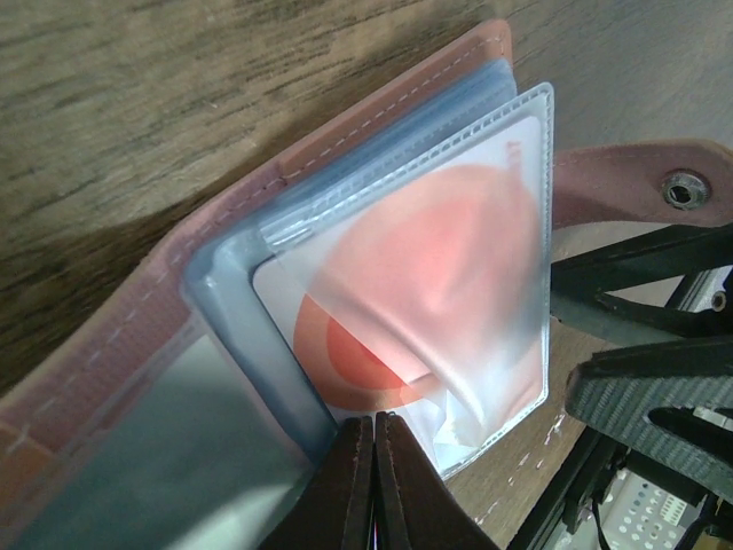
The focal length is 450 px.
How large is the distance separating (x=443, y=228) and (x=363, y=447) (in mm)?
40

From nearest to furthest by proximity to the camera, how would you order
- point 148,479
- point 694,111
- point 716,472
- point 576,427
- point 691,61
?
point 148,479 → point 716,472 → point 691,61 → point 694,111 → point 576,427

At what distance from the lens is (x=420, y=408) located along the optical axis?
0.10 metres

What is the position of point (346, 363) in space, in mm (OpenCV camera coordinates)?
(-4, 15, 77)

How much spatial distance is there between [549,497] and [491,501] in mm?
136

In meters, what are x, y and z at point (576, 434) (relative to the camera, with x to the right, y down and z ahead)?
(0.136, 0.103, 0.296)

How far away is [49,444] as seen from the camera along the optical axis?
0.05 m

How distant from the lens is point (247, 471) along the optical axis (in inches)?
2.84

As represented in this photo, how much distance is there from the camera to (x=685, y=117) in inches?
8.63

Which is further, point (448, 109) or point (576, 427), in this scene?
point (576, 427)

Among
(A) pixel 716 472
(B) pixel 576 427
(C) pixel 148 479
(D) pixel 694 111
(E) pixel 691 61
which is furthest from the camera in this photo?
(B) pixel 576 427

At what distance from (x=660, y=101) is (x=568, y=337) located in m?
0.10

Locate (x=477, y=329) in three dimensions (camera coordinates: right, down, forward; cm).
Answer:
(2.2, 1.0, 9.3)

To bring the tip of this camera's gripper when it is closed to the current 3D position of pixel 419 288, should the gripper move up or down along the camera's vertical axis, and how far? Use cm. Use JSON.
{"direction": "up", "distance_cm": 3.3}

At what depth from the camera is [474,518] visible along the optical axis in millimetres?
195

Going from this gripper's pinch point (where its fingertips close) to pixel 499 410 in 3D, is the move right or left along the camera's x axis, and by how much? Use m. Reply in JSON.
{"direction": "right", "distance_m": 0.032}

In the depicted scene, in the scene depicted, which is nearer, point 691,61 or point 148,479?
point 148,479

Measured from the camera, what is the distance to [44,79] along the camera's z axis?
0.04 m

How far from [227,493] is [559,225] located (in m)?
0.09

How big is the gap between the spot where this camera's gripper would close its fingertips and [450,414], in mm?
19

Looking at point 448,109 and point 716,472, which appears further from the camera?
point 716,472

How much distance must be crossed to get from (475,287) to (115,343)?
61 millimetres

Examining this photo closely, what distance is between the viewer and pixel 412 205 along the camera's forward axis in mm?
70

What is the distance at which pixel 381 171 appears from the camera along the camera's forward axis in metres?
0.07

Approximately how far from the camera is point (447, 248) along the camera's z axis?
7.8 centimetres

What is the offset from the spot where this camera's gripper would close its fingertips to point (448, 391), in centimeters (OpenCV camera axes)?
(1.6, -1.1, 0.1)

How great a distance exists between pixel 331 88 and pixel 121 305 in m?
0.04
